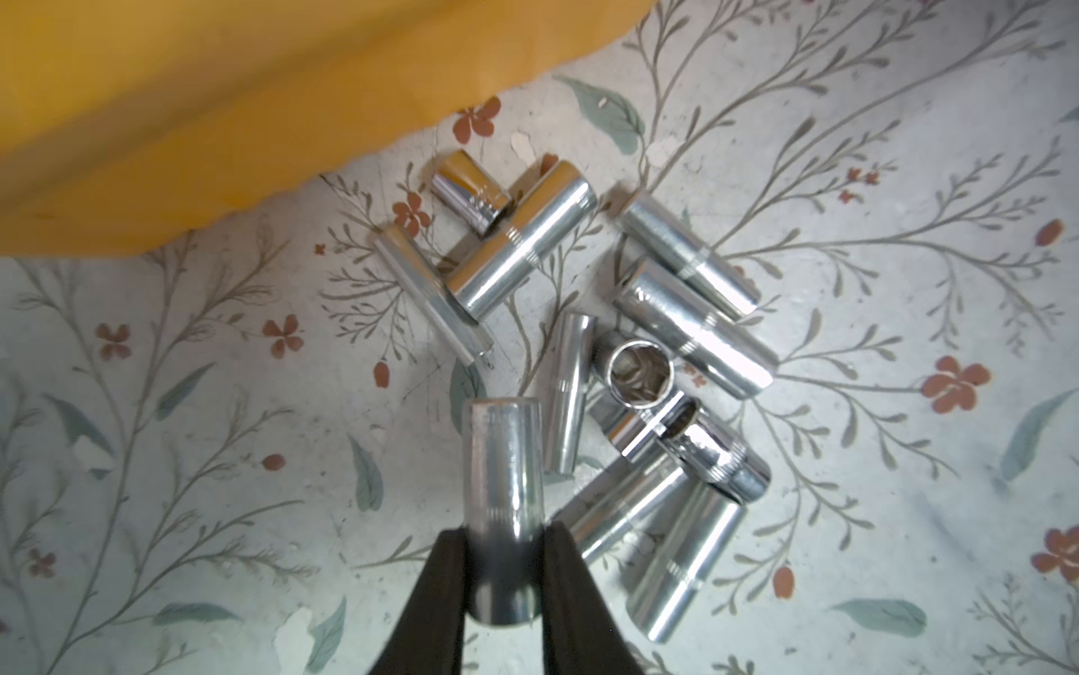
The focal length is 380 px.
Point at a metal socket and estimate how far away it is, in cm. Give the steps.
Position in the image: (503, 479)
Endpoints: (464, 512), (543, 511)
Size in pixels = √((543 - 464)² + (512 - 511)²) = 79 px
Physical size ≈ 1.8 cm
Distance = focal length × physical size / size in pixels = 380 × 1.8 / 79 = 8.7 cm
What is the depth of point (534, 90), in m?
0.12
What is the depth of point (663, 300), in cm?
11.7
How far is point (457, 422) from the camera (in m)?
0.13
